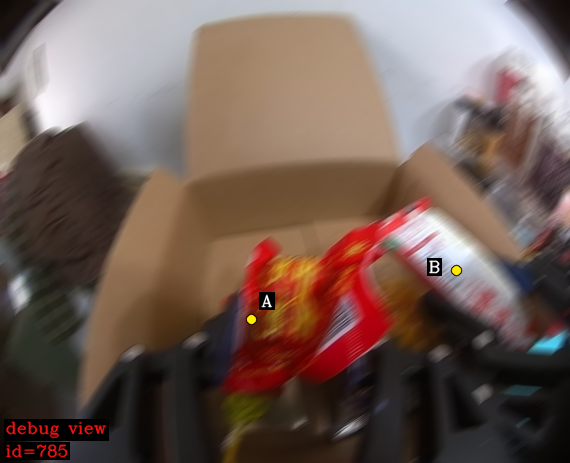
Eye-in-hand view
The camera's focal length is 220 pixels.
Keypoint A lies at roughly 9.8 cm from the camera.
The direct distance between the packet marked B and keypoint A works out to 11.2 cm.
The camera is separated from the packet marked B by 9.3 cm.
